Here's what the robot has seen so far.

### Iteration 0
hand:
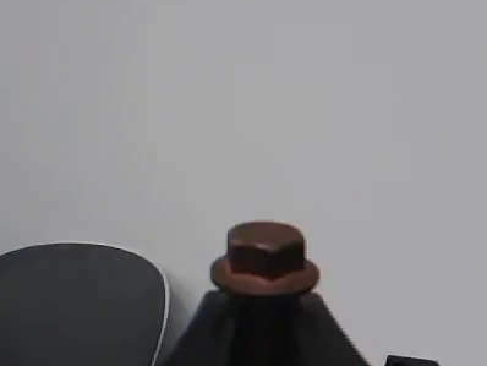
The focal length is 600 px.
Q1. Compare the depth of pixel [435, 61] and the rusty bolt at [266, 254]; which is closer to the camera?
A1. the rusty bolt at [266, 254]

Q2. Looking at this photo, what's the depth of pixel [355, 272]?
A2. 79.4 cm


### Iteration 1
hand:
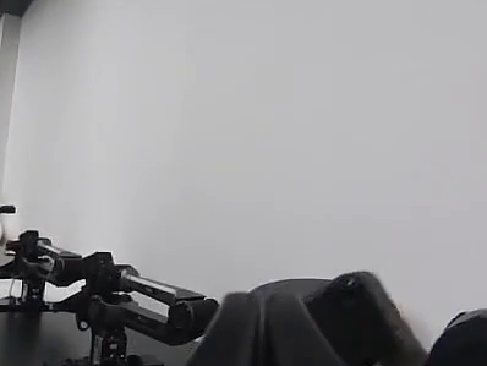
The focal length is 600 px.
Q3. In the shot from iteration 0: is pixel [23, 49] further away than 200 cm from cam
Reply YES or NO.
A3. NO

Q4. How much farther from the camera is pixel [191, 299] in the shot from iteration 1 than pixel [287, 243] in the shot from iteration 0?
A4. 112.8 cm

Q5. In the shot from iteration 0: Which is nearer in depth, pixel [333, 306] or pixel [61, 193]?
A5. pixel [333, 306]

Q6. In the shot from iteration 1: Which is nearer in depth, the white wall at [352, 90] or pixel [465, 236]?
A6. pixel [465, 236]

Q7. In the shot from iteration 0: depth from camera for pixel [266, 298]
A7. 9.8 cm

